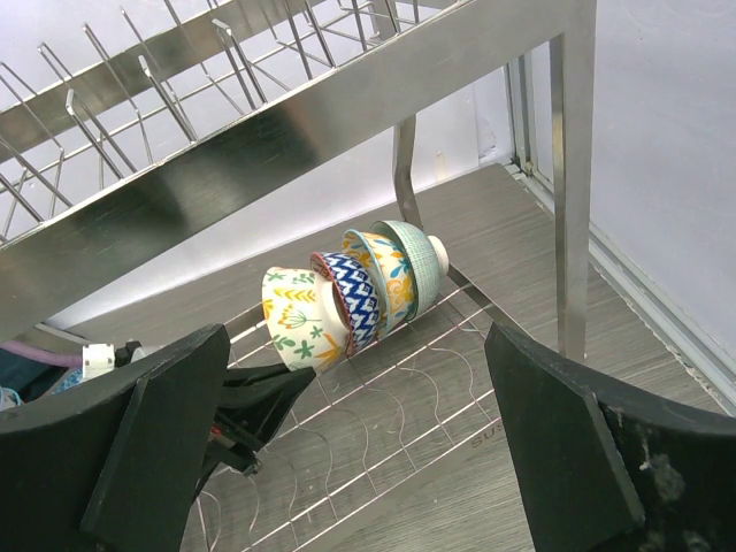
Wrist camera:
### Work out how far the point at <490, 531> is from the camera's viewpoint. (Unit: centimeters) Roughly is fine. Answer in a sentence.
Seen from the camera, the point at <490, 531> lies at a depth of 37 cm.

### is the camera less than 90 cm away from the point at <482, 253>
Yes

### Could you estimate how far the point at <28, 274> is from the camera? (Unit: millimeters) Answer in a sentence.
The camera is separated from the point at <28, 274> by 154 mm.

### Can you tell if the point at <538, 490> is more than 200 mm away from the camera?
No

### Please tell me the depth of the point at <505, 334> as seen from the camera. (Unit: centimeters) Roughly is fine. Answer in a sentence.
The range from the camera to the point at <505, 334> is 13 cm.

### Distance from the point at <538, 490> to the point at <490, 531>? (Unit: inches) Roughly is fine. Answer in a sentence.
The distance separating the point at <490, 531> and the point at <538, 490> is roughly 12 in.

